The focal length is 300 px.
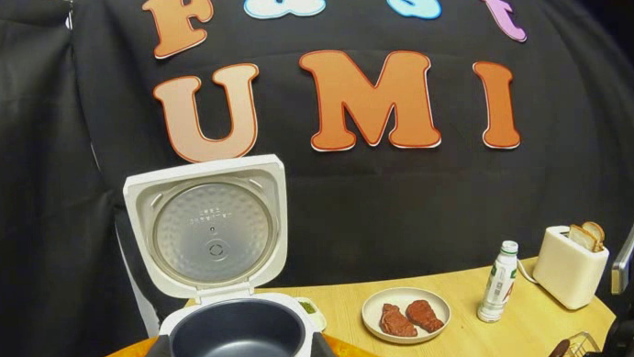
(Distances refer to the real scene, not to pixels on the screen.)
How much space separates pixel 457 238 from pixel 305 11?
2.663ft

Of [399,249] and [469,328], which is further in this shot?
[399,249]

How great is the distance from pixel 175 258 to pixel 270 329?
0.219 metres

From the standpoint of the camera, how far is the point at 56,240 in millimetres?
555

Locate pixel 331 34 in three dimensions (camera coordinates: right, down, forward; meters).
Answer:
(0.067, -0.438, 0.705)

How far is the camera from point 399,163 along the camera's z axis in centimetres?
74.9

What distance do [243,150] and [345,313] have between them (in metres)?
0.550

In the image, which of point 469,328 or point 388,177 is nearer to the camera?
point 469,328

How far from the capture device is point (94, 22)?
2.397ft

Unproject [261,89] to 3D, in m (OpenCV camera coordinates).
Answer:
(-0.134, -0.276, 0.754)

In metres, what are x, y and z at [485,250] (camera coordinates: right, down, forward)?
(0.523, 0.205, 0.753)

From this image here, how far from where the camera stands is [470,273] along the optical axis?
2.460 feet

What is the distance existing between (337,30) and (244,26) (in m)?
0.257

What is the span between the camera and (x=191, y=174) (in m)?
0.376

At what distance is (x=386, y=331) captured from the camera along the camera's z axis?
51.2 centimetres

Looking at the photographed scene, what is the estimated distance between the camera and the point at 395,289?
66.4cm

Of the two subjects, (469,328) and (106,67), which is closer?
(469,328)

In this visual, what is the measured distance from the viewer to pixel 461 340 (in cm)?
46.4

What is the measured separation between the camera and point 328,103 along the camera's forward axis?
737mm

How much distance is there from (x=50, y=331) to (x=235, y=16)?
1.147 meters

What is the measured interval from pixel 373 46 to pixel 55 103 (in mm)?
960
